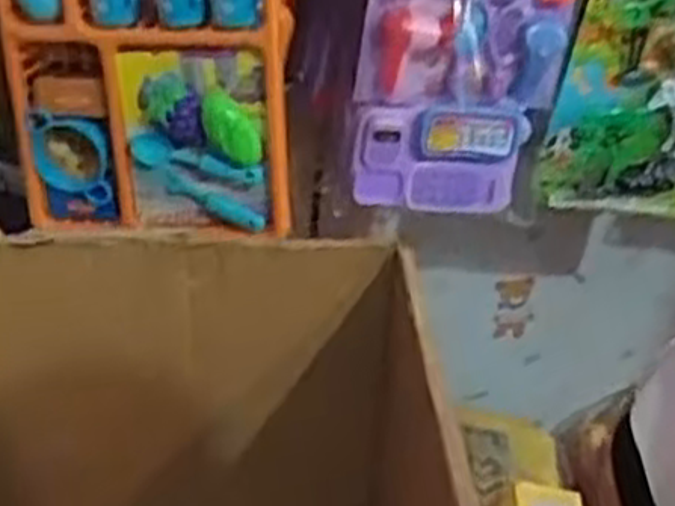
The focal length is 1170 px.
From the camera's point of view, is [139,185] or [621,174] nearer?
[139,185]

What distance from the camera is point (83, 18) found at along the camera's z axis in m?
1.07

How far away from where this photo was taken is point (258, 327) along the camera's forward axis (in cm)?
87.3

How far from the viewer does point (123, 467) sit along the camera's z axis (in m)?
0.92

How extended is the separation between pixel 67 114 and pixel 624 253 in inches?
32.81

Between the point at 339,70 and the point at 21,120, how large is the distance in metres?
0.33

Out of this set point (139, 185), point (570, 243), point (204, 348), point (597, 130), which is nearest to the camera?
point (204, 348)

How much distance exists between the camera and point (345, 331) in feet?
2.88

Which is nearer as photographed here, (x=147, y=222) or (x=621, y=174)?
(x=147, y=222)

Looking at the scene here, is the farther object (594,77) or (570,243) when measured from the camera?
(570,243)

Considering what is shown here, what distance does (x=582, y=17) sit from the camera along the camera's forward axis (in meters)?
1.13

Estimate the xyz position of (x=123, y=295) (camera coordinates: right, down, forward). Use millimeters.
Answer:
(-156, 31, 841)

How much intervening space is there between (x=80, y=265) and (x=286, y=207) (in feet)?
1.17

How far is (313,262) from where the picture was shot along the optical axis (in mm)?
842

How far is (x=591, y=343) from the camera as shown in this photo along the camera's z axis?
5.559ft

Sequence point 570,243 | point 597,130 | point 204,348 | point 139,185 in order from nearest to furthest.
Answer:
point 204,348
point 139,185
point 597,130
point 570,243

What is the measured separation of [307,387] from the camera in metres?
0.91

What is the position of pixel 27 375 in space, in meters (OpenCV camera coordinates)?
(-0.229, 0.090, 0.851)

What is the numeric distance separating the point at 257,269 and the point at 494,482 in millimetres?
676

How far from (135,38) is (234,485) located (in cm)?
41.4

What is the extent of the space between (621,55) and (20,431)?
0.69 meters

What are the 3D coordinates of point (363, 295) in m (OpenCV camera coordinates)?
(0.019, 0.031, 0.853)

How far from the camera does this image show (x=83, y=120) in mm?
1126
